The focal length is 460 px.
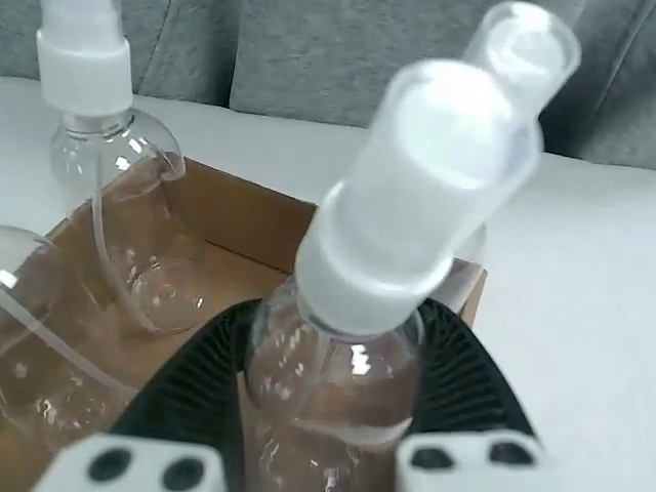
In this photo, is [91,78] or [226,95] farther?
[226,95]

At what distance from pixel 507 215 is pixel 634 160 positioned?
0.09 m

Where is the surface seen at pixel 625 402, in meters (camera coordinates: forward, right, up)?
(0.203, 0.126, -0.068)

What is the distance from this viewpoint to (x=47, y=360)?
0.18 metres

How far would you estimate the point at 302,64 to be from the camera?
0.864 feet

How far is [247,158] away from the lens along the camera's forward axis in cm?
29.0

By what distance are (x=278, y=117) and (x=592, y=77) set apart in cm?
19.1

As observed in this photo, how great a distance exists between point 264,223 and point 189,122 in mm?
139

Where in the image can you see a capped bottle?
[338,394]

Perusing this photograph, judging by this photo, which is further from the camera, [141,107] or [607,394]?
[141,107]

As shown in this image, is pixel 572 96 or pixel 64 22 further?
pixel 572 96

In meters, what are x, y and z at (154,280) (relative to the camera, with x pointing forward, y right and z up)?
(0.222, -0.088, -0.016)

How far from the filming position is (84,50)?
114 mm

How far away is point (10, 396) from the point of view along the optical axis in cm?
17.1

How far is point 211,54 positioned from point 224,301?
15.5 cm

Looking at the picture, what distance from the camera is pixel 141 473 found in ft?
0.23

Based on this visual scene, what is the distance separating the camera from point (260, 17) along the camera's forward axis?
0.817ft

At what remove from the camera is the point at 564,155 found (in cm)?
30.8
